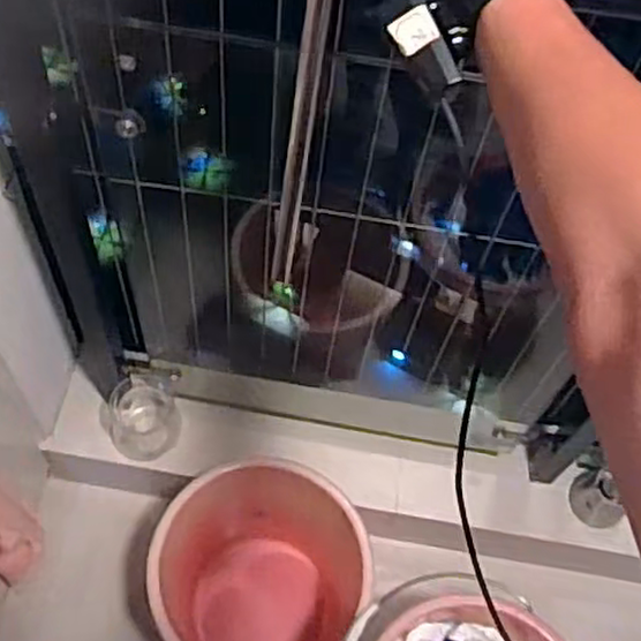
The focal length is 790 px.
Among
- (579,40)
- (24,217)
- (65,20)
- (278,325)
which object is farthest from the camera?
(278,325)

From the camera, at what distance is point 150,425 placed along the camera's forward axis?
1.485 metres

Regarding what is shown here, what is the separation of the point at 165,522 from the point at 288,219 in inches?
26.22

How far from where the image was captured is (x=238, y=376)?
1497 millimetres

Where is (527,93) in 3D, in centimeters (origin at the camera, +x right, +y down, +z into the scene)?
(10.7, -11.8, 40.9)

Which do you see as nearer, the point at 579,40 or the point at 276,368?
the point at 579,40

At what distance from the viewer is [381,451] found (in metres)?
1.534

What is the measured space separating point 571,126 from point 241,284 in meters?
1.067

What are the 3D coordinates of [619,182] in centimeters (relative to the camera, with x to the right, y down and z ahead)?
(14.1, -6.6, 37.6)

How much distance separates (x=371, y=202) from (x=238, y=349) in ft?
1.217

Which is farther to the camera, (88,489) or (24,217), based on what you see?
(88,489)

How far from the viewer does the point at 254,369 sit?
4.900 feet

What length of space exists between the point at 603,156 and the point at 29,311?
1.096 meters

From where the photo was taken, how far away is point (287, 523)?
5.132ft

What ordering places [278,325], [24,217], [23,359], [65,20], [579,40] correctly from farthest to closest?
[278,325] → [23,359] → [24,217] → [65,20] → [579,40]

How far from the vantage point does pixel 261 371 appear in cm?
149.3

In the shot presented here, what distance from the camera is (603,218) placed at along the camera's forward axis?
0.375 metres

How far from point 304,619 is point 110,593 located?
0.374 m

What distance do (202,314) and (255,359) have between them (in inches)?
5.16

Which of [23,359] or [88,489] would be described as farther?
[88,489]

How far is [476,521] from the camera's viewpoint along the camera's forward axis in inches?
58.28

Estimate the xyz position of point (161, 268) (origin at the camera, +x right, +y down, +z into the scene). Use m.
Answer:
(-0.279, -0.093, 1.368)

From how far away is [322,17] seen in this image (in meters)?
0.621
